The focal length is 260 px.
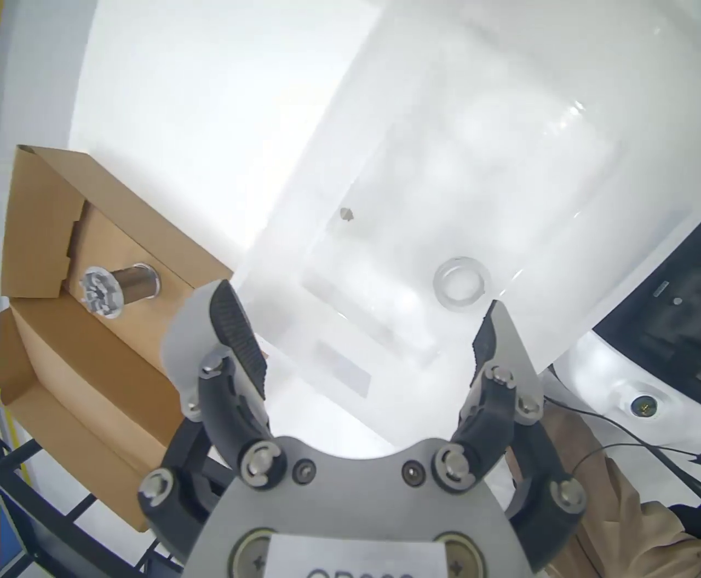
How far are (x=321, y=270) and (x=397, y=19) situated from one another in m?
0.208

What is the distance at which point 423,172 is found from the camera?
0.216 metres

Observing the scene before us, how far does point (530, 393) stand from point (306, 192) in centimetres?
21.9

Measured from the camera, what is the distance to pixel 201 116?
0.234 metres

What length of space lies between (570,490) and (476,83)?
0.811 feet

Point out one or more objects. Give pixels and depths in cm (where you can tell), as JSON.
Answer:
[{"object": "toothed metal cylinder", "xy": [111, 284], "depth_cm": 24.3}, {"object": "clear plastic bin", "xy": [493, 137]}, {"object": "small dark nut", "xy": [346, 212], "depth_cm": 23.8}, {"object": "clear ring", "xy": [459, 276]}]

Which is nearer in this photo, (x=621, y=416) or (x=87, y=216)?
(x=87, y=216)

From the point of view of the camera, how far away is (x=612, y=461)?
572 millimetres

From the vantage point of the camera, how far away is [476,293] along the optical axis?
238mm

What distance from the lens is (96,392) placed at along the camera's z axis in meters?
0.303

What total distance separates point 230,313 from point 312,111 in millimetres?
197

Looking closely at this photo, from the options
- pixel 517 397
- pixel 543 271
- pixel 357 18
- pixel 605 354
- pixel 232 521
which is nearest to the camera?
pixel 232 521

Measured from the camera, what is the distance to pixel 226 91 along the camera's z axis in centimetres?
22.3

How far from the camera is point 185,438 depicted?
7.8 centimetres

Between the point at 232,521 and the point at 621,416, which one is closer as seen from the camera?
the point at 232,521

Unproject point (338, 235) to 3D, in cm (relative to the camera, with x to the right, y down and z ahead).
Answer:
(-0.3, -5.2, 24.6)

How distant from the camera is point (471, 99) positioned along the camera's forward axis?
192 millimetres

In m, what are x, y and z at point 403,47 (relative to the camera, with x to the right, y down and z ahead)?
(0.047, -0.184, 0.188)
